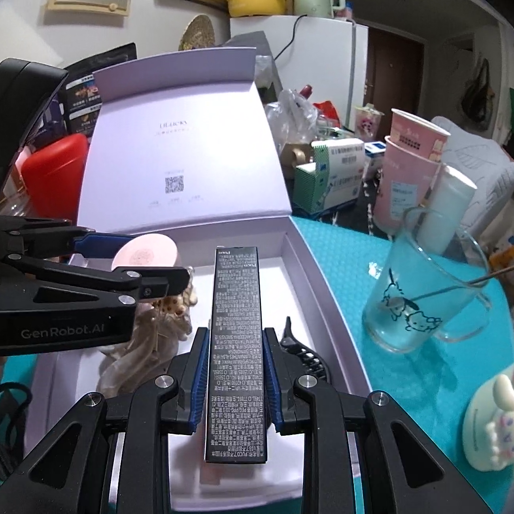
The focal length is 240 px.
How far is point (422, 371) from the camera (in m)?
0.164
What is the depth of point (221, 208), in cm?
22.6
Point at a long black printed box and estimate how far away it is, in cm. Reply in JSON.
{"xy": [235, 436], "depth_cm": 8.2}
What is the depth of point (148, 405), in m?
0.065
